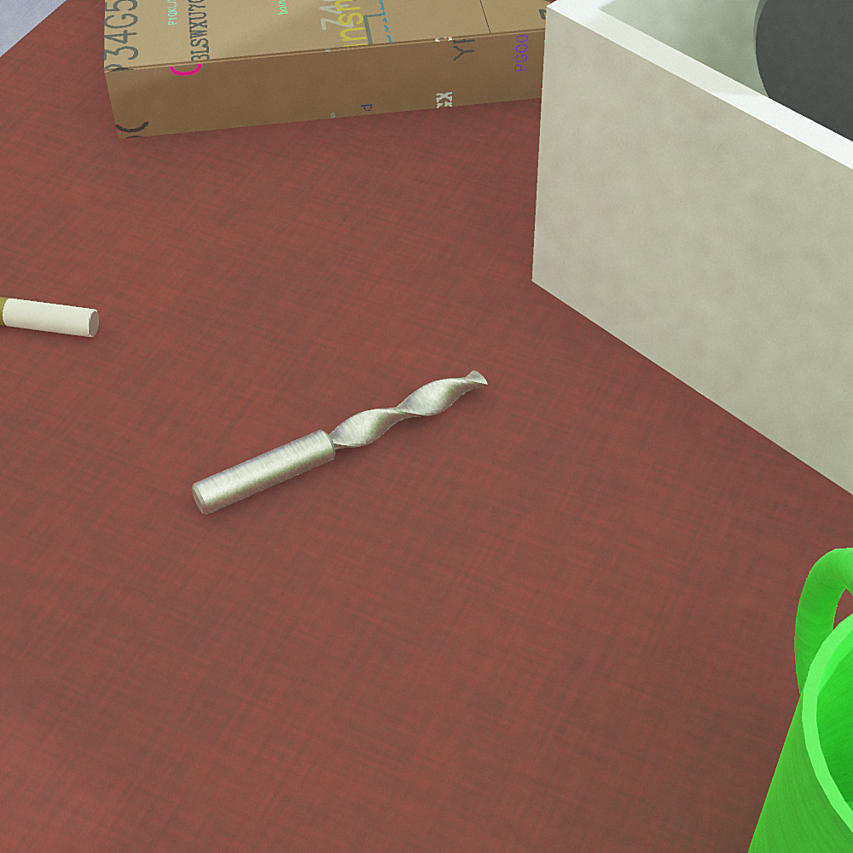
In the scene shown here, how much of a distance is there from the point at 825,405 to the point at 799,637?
103 millimetres

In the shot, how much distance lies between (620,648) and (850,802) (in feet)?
0.263

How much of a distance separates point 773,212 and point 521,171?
0.179 metres

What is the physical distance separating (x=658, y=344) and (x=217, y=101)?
22.5 centimetres

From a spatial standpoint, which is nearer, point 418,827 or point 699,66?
point 418,827

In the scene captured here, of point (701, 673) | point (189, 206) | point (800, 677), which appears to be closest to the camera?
point (800, 677)

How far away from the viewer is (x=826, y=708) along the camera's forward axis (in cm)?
35.2

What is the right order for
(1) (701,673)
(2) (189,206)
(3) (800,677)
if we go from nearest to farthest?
(3) (800,677) < (1) (701,673) < (2) (189,206)

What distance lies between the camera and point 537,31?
2.010 feet

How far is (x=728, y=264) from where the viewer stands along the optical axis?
0.470 metres

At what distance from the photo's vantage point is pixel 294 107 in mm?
623

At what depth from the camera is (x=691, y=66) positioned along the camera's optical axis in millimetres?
445

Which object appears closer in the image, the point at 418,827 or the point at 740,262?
the point at 418,827

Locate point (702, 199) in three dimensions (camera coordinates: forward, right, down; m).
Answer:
(0.462, 0.088, -0.073)

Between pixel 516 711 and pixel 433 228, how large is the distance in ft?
0.733

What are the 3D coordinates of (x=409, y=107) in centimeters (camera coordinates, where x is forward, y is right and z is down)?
(63.1, -0.7, -14.0)

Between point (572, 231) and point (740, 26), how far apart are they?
0.105m

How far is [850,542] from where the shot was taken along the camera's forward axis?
1.545 ft

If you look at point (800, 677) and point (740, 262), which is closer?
point (800, 677)

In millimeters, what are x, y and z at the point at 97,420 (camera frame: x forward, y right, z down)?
(512, -117, -2)

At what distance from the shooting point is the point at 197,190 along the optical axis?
59.8 cm

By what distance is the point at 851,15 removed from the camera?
0.437m

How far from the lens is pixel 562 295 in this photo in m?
0.548
